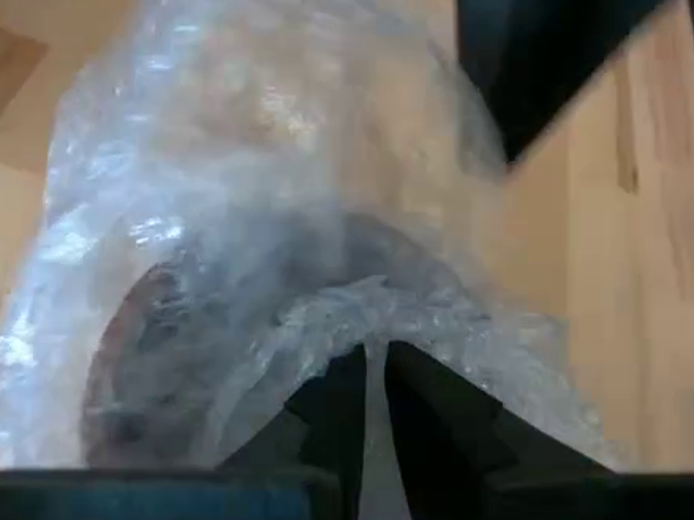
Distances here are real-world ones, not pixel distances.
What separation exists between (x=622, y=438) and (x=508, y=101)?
6.78 inches

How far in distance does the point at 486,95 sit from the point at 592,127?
0.222m

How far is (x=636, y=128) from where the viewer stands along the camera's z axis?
1.101 feet

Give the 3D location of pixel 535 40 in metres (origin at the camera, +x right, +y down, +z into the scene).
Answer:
(0.046, -0.054, 0.128)

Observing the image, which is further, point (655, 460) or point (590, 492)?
point (655, 460)

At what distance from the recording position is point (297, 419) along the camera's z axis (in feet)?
0.225

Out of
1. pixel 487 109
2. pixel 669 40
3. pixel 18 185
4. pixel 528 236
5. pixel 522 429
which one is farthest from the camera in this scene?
pixel 669 40

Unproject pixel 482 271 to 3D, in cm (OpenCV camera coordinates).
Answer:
(6.6, 0.6, 25.3)

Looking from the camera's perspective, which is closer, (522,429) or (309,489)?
(309,489)

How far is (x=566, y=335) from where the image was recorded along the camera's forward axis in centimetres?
24.7

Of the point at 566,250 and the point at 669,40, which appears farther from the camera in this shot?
the point at 669,40

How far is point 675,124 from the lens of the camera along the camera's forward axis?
34.9 centimetres

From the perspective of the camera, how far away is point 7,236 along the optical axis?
19.8 cm

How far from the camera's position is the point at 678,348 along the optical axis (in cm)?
26.1

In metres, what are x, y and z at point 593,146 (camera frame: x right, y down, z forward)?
(0.149, -0.069, 0.316)

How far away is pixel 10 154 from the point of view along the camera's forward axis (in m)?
0.214

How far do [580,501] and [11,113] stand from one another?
0.263 meters

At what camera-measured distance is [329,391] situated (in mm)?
79

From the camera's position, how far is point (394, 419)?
0.095m

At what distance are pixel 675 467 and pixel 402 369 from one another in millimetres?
209

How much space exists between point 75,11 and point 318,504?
0.300 meters

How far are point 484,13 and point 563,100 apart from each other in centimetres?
3.3

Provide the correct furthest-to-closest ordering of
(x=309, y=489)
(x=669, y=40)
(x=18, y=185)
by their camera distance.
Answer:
(x=669, y=40) > (x=18, y=185) > (x=309, y=489)
